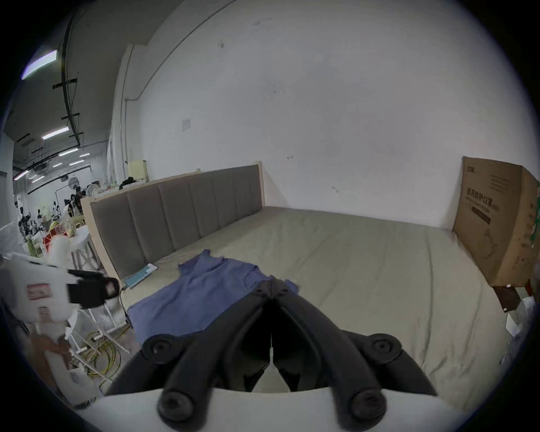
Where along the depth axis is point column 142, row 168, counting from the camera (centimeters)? It's about 271.7 cm away.
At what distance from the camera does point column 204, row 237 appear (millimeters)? 849 mm.
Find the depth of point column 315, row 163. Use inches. I'd estimate 40.6 in.
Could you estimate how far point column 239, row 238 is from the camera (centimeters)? Estimated at 79.9 cm.
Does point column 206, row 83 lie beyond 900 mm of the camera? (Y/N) Y
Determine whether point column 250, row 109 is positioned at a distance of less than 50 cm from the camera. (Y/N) N
